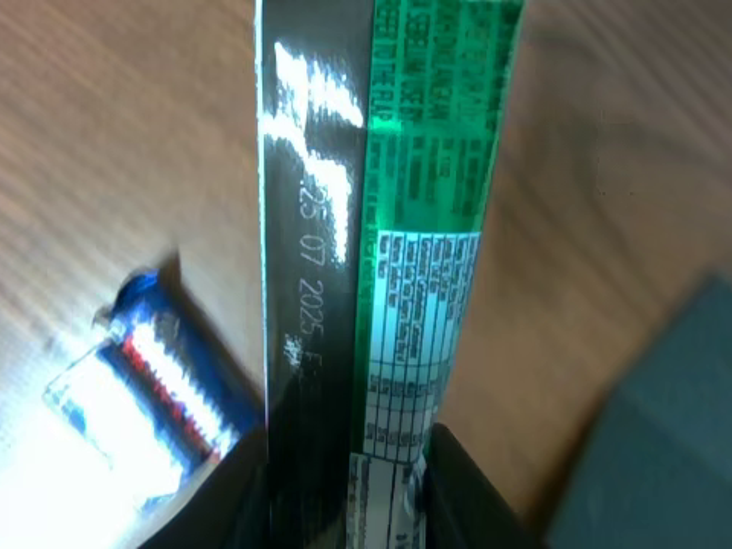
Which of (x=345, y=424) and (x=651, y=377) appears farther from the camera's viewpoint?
(x=651, y=377)

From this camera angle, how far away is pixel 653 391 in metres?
0.264

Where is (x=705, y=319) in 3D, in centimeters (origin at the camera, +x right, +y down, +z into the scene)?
(17.6, 2.3, 26.3)

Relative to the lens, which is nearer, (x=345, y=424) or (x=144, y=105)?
(x=345, y=424)

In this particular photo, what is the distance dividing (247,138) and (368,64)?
0.669 ft

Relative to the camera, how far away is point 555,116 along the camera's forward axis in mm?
252

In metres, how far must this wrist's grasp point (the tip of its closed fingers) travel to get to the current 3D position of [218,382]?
0.158

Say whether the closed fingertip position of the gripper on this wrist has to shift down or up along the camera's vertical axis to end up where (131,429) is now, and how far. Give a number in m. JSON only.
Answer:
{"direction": "down", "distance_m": 0.040}

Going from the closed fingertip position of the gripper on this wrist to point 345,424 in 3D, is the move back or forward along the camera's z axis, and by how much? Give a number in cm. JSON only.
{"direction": "back", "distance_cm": 2.6}

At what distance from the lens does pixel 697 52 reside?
0.832 ft

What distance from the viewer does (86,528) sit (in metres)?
0.258

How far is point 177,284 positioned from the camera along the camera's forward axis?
0.819ft

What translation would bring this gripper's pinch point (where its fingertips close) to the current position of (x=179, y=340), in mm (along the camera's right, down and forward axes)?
(-84, -2, 138)

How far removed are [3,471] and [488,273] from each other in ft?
0.908

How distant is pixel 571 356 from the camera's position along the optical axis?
262mm

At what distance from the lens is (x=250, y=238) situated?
0.250m

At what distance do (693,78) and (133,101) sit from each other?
0.923 ft

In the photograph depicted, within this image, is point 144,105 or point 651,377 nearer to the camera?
point 144,105

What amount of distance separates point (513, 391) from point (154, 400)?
0.181m

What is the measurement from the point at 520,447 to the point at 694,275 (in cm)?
12.7

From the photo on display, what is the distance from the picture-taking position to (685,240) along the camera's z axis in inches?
10.26

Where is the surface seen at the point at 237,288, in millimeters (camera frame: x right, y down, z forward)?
(-66, 7, 251)

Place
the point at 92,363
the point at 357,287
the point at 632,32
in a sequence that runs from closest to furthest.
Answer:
the point at 357,287 < the point at 92,363 < the point at 632,32

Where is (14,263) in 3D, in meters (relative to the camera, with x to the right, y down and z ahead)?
(-0.181, -0.006, 0.245)

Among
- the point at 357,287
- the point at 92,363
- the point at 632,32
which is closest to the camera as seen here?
the point at 357,287

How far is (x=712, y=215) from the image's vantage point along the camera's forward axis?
260 mm

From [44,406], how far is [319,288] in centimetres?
25.7
